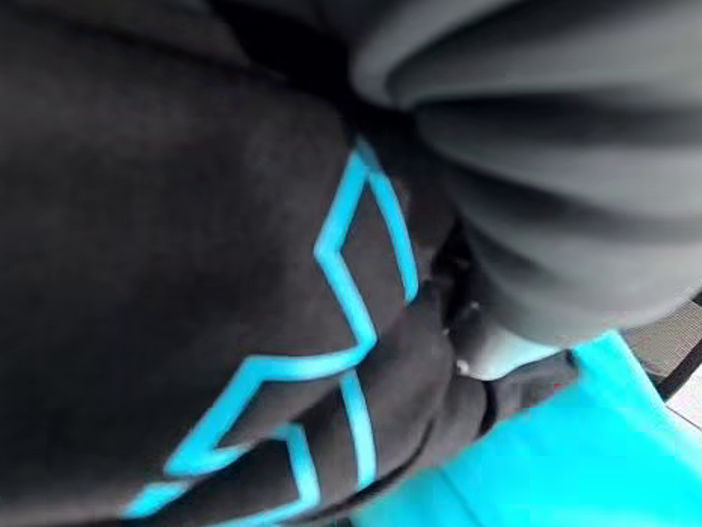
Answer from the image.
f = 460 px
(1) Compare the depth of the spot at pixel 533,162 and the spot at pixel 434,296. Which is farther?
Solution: The spot at pixel 434,296.
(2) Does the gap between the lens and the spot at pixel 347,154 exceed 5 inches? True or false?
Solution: False.
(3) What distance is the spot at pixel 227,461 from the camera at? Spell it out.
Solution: Three inches.
